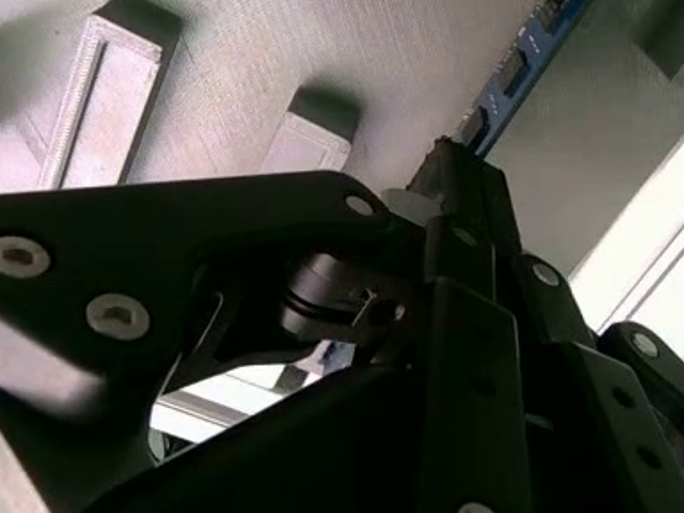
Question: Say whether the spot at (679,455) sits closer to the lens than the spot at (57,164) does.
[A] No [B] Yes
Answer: [B]

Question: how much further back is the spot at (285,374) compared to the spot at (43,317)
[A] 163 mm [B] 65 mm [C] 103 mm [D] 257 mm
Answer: [A]

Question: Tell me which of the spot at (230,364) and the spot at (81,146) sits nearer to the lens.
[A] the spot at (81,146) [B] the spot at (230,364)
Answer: [B]

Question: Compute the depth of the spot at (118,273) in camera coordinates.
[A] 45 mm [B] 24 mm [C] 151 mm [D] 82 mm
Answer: [D]

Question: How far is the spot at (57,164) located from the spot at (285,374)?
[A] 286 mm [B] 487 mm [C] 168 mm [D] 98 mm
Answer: [D]

